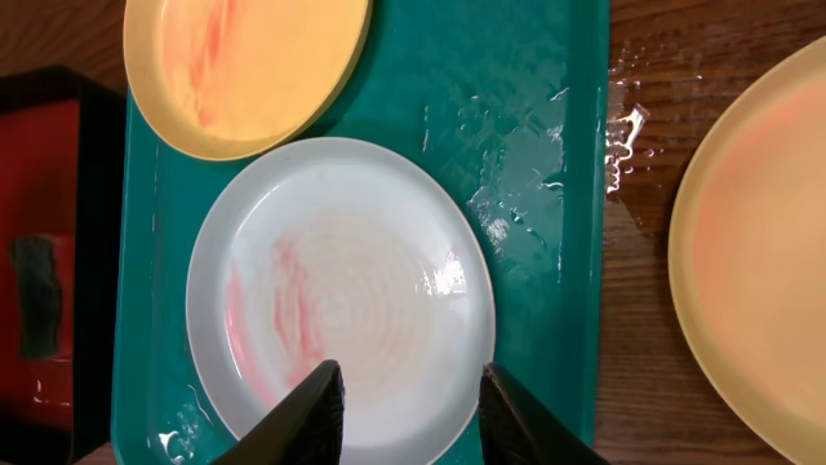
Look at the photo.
- How far laterally do the gripper fingers have to travel to be aligned with the yellow plate located at (241, 63)? Use a full sentence.
- For the fingers to line up with the yellow plate located at (241, 63), the hand should shift 0.108 metres left.
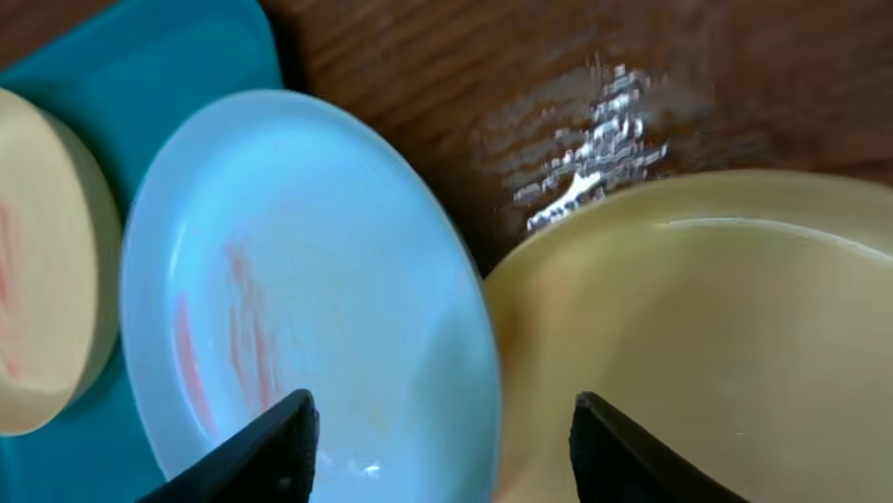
- How far laterally do the gripper fingers have to travel to be aligned with the blue-white plate located at (302, 287)? Use a full sentence.
- For the fingers to line up with the blue-white plate located at (302, 287), the hand should shift 0.057 metres left.
